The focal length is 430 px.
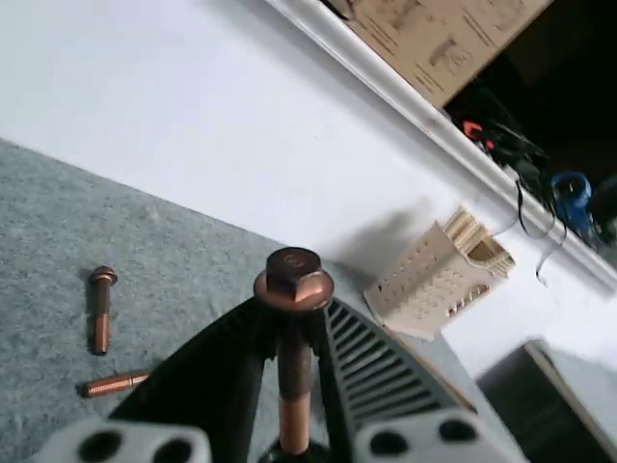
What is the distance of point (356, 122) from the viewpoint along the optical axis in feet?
1.712

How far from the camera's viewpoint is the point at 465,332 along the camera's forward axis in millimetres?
953

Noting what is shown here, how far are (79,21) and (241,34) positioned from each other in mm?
139

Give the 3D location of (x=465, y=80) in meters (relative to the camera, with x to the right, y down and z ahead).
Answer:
(0.200, -0.191, 0.553)

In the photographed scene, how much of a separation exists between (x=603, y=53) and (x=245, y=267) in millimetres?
749

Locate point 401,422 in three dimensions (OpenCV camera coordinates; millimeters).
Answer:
(16, 33, 76)

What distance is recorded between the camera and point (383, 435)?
74 millimetres

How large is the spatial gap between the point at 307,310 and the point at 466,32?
0.510 m

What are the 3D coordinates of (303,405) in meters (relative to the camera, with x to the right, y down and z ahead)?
(-0.001, 0.056, 0.139)

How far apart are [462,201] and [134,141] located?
0.477 metres

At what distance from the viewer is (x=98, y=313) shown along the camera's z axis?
0.319 m

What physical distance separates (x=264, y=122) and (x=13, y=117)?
239 mm

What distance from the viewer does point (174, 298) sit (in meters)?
0.394

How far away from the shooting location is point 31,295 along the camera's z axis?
304 mm

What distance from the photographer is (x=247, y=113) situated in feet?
1.548

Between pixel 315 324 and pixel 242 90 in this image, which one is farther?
pixel 242 90

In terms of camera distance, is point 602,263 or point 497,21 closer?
point 497,21

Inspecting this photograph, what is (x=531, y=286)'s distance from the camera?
2.994 feet

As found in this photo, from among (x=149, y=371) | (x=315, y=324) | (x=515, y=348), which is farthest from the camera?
(x=515, y=348)

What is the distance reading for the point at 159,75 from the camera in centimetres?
41.9

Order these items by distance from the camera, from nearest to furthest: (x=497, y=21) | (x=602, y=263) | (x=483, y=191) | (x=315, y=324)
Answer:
(x=315, y=324) < (x=497, y=21) < (x=483, y=191) < (x=602, y=263)

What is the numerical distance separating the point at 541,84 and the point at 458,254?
0.434m

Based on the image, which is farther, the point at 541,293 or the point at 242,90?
the point at 541,293
